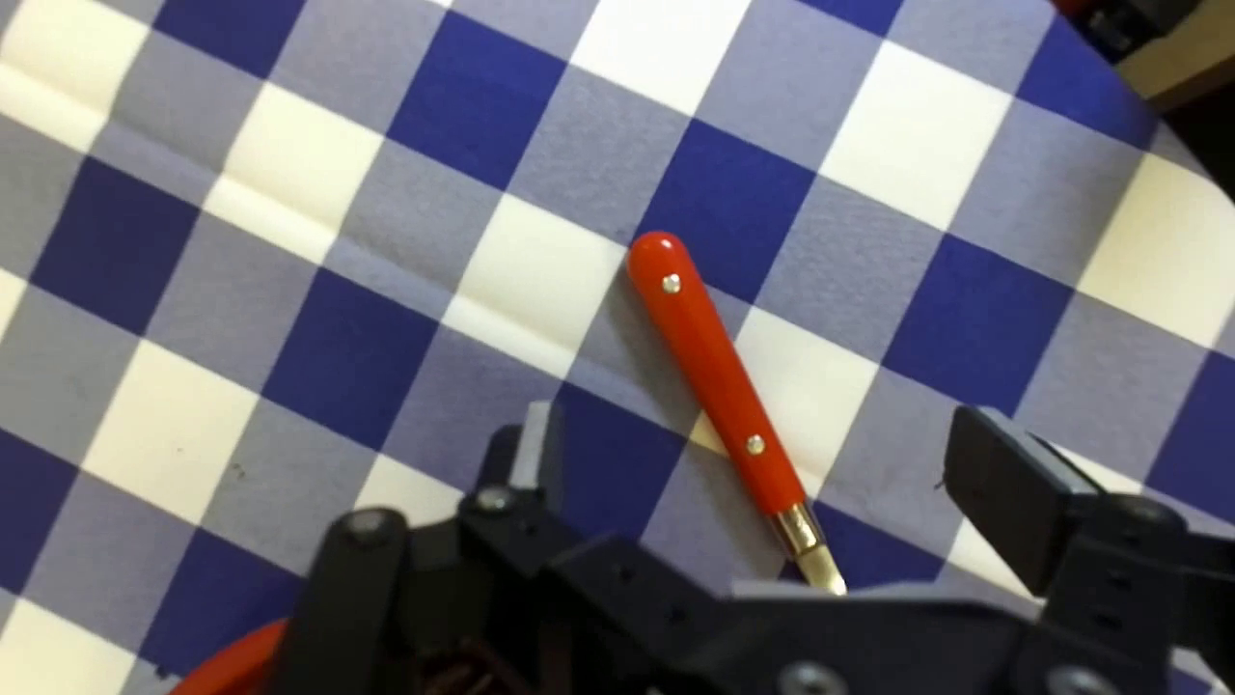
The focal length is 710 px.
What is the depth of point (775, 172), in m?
0.207
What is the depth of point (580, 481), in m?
0.207
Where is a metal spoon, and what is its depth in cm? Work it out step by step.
Pixel: (720, 381)
Opposite edges: (713, 429), (762, 404)
Apparent size = √((762 - 713)² + (429 - 404)²) = 55 px
True size ≈ 1.5 cm
Depth = focal length · true size / apparent size = 710 · 1.5 / 55 = 19.4 cm
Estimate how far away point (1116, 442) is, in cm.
20.1
